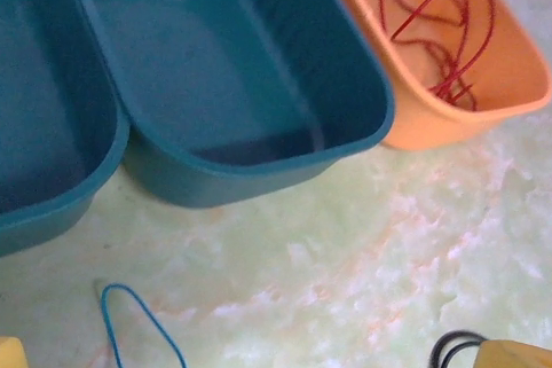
Question: How far must the jaws travel forward to reach the level of the orange bin located at (512, 81) (inches)? Reply in plain English.
Answer: Close to 11.9 inches.

Question: Distance of the teal bin located at (247, 76) from the gripper fingertips (inches)? Reply in plain English.
Answer: Distance is 9.7 inches.

Question: Lateral offset, tool tip to the orange bin located at (512, 81) (inches)? Reply in plain English.
Answer: Something like 8.4 inches to the right.

